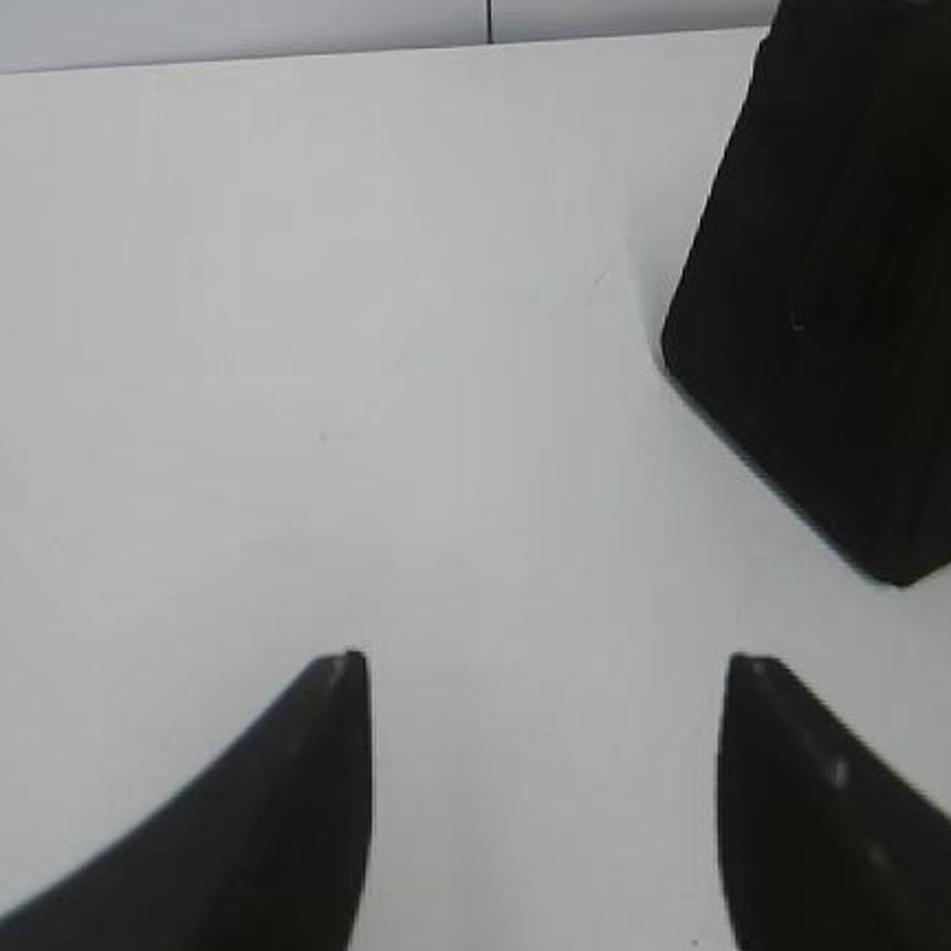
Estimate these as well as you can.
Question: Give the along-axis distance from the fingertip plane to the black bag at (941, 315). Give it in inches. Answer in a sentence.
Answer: Along the gripper's pointing direction, the black bag at (941, 315) lies ahead of the fingertips by 9.0 inches.

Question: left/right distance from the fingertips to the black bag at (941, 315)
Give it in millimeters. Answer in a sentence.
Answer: With respect to the gripper tips, the lateral displacement of the black bag at (941, 315) is 125 millimeters to the right.

